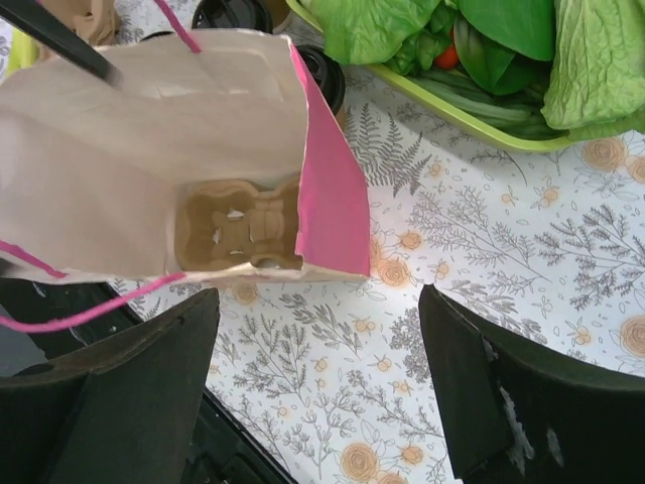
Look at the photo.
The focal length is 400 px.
Prompt: Checking: how far is pixel 60,428 from my camera right now, in inches?
Response: 2.4 inches

Prompt: Length of the straight line joining pixel 564,424 and pixel 522,71, in inches?
Response: 14.7 inches

Prompt: Say the depth of pixel 127,397. Use inches.
Response: 3.2 inches

Prompt: At what distance from the camera does pixel 110,198 appear, in inches?
Response: 13.1 inches

Prompt: Along the viewing direction, how far away is pixel 522,71, in inches?
Response: 13.9 inches

Prompt: Which is the more distant of pixel 367,44 and pixel 485,233?
Response: pixel 485,233

Prompt: How far into the scene is pixel 564,424, counting from the camera, in inches?
Response: 2.4 inches

